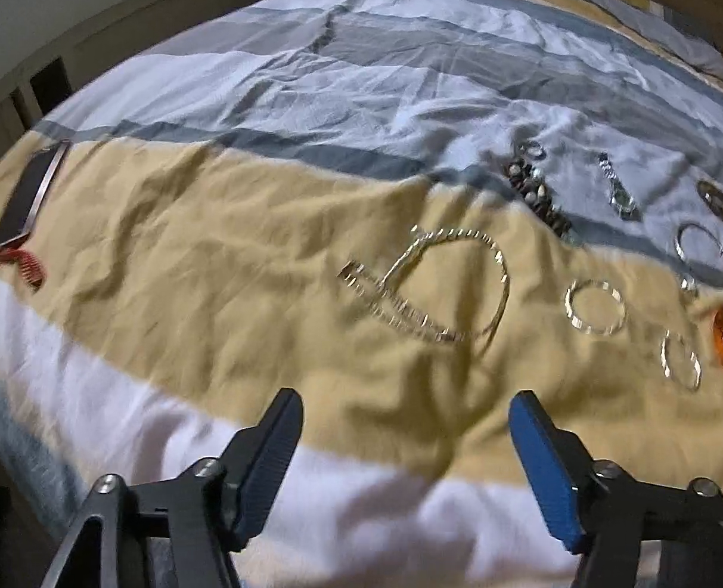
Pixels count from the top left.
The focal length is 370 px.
the point at (395, 201) camera depth: 22.4 centimetres
viewer distance to the point at (216, 265): 20.7 centimetres
the point at (460, 44) depth estimate: 41.7 centimetres
depth at the point at (275, 369): 17.7 centimetres
the point at (365, 330) camera distance: 18.2 centimetres
the point at (596, 311) or the point at (650, 130) nearer camera: the point at (596, 311)
estimated 3D distance, the point at (275, 369) to the point at (650, 130): 48.8 centimetres
